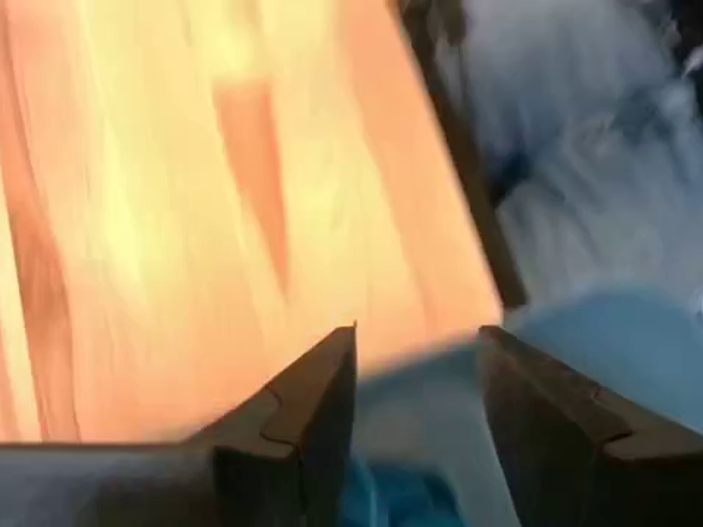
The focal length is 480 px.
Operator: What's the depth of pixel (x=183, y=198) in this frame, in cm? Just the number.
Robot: 23.0
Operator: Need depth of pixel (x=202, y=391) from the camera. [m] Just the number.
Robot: 0.207
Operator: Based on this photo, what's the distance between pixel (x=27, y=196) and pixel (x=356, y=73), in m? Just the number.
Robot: 0.185
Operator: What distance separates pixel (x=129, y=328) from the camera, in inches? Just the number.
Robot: 8.1
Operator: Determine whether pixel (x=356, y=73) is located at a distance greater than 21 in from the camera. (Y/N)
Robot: N.
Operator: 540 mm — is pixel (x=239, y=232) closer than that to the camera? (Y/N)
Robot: Y.
